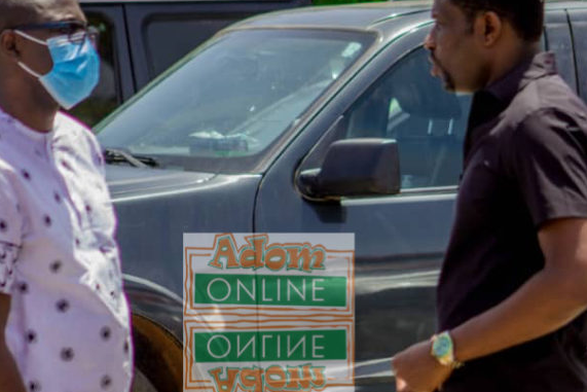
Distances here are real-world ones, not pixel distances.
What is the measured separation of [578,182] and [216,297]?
446 centimetres

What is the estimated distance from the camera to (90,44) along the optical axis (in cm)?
552

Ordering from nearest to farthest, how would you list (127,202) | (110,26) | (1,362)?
1. (1,362)
2. (127,202)
3. (110,26)

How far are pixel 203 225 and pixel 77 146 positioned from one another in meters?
4.40

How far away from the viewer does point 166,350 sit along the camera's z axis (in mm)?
9733

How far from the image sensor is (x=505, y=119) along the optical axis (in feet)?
17.9

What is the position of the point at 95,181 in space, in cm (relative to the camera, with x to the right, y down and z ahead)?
(-36, -3, 533)

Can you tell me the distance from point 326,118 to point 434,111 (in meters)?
0.49

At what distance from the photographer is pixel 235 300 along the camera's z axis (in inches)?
384

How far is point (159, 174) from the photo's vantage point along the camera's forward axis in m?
10.1

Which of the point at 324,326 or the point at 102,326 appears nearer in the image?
the point at 102,326

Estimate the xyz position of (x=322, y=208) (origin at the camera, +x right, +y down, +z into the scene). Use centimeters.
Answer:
(10, 4, 993)

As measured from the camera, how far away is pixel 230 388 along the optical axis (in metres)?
9.79

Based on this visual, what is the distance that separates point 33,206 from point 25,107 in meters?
0.26

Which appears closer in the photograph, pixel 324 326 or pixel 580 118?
pixel 580 118

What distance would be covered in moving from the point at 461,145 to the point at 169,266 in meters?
1.32

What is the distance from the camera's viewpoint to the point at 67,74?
5.30 m

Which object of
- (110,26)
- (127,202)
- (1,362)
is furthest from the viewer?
(110,26)

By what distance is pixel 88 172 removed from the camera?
17.5ft

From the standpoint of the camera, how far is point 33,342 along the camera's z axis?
16.5 feet

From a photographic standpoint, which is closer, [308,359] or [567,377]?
[567,377]

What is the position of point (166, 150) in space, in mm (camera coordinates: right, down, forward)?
(-458, -163, 10666)

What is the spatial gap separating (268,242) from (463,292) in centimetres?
430
